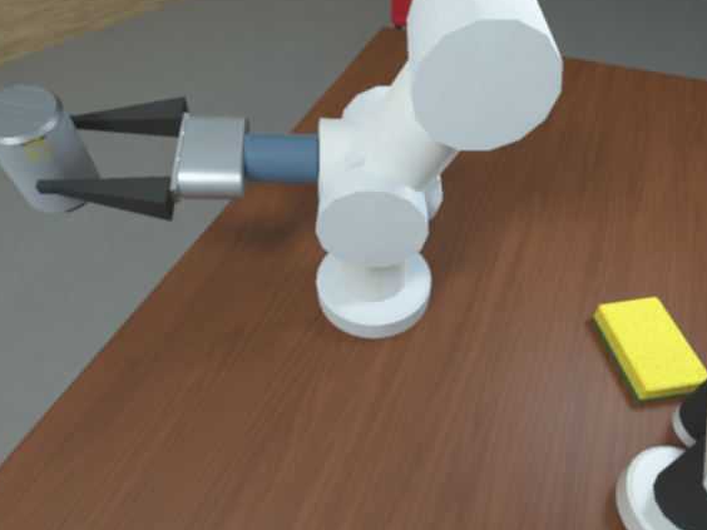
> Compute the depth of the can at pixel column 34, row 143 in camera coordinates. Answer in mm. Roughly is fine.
442 mm
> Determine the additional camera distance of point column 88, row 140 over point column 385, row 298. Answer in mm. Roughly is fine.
1627 mm
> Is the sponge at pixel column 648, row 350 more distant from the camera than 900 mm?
No
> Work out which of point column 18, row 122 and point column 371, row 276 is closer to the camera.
Point column 18, row 122
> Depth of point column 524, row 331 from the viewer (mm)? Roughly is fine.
602 mm
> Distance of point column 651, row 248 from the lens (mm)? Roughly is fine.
677 mm
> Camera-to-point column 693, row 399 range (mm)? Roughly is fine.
495 mm
